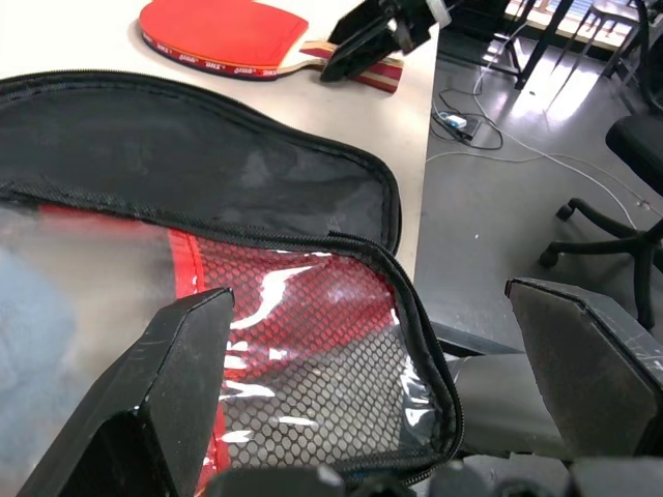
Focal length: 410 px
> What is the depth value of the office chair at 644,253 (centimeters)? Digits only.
113
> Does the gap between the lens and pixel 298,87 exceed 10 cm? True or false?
True
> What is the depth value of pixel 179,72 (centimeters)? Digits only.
31
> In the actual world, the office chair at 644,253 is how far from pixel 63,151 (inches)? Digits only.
54
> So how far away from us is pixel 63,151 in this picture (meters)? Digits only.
0.22
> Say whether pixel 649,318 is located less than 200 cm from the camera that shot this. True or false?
True
